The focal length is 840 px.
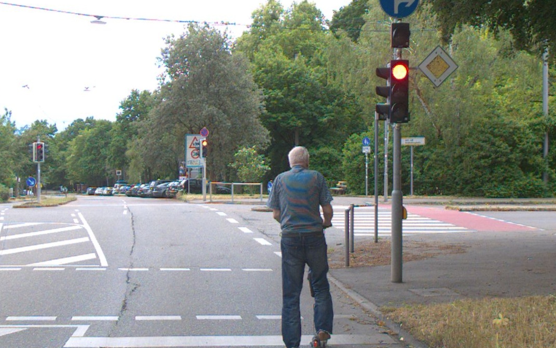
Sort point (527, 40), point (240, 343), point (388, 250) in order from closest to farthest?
point (240, 343)
point (388, 250)
point (527, 40)

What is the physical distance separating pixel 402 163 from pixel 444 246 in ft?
84.5

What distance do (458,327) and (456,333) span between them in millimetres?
327

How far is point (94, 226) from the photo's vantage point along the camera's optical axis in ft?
75.4

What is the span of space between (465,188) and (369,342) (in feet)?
119

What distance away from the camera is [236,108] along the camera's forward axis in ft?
169

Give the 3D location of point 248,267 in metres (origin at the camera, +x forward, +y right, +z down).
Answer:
(14.66, -0.52, 1.55)

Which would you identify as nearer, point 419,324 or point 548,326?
point 548,326

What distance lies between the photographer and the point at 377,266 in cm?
1459

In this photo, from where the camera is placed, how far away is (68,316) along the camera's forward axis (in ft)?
30.8

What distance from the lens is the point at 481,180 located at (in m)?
43.1

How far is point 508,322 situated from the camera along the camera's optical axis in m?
7.48

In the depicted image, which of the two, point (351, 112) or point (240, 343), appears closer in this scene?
point (240, 343)

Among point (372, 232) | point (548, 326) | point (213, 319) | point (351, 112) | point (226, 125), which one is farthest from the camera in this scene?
point (351, 112)

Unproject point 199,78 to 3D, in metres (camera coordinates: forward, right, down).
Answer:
(51.82, -4.87, -5.64)

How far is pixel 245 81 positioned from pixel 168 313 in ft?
140

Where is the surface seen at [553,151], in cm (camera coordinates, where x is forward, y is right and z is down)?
(4379, 1423, -111)

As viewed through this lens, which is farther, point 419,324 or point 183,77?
point 183,77

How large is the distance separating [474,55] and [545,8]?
2635 cm

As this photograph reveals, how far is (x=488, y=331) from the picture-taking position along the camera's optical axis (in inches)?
279

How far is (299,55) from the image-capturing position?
201ft

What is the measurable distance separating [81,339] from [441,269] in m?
7.33

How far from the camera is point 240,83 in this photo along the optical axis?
52.5 metres
